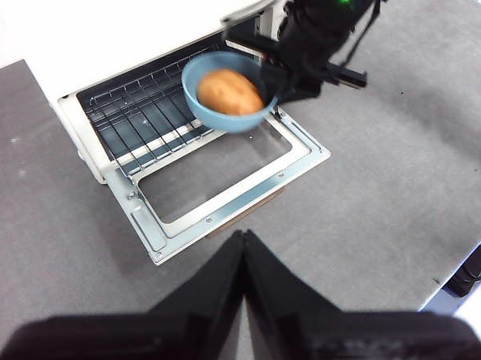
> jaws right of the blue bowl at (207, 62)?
yes
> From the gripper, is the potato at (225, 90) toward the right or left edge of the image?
left
